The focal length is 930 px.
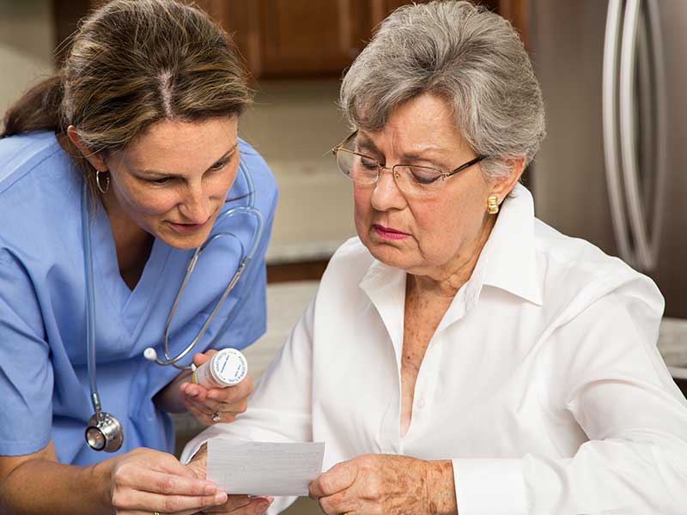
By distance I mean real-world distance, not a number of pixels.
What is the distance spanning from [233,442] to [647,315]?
64 cm

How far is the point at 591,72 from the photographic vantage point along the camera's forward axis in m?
2.99

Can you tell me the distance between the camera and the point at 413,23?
1.42 m

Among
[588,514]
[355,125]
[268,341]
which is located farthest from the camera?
[268,341]

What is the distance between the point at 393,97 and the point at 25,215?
2.03ft

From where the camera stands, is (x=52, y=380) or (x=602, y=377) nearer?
(x=602, y=377)

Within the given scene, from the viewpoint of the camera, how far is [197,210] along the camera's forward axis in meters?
1.43

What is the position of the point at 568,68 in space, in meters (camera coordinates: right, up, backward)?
(0.74, 0.62, -3.05)

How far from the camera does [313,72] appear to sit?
3.86 meters

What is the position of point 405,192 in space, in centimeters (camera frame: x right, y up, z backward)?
(9, 10, -140)

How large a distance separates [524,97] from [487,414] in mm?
481

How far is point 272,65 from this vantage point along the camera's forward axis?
379 cm

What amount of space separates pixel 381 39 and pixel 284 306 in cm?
129

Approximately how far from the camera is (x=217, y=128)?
142 cm

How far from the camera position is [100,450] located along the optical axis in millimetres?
1576

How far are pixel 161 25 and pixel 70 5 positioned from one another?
2.36 m

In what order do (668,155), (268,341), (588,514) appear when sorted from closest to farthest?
(588,514)
(268,341)
(668,155)

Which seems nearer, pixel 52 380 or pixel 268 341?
pixel 52 380

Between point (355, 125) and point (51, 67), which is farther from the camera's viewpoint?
point (51, 67)

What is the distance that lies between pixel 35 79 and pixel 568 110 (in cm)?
190

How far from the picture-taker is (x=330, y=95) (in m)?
4.31

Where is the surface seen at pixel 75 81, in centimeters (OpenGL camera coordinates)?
(-41, 27, -143)

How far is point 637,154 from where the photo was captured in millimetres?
2908
